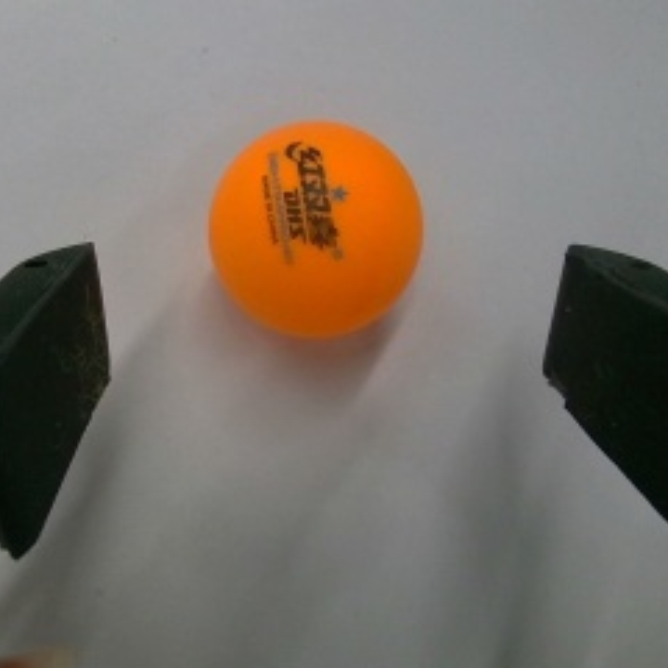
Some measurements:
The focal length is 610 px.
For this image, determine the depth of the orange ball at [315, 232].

~9.6 centimetres

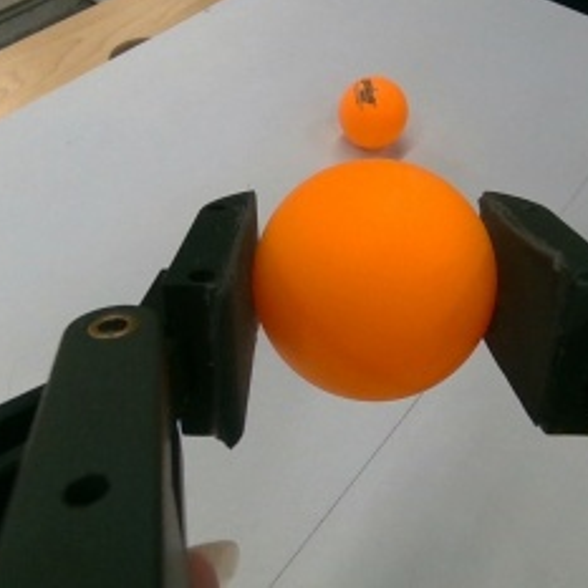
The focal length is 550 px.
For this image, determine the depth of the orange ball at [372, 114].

~30.3 centimetres

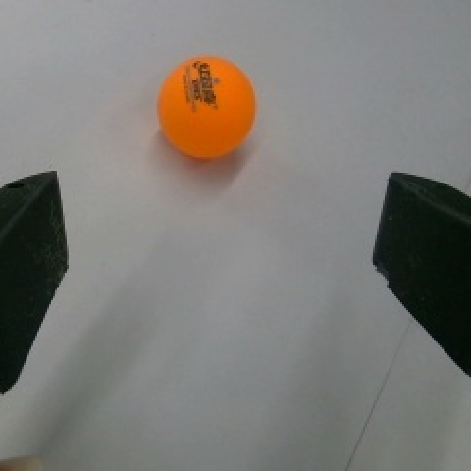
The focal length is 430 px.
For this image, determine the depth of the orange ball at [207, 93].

~15.6 centimetres

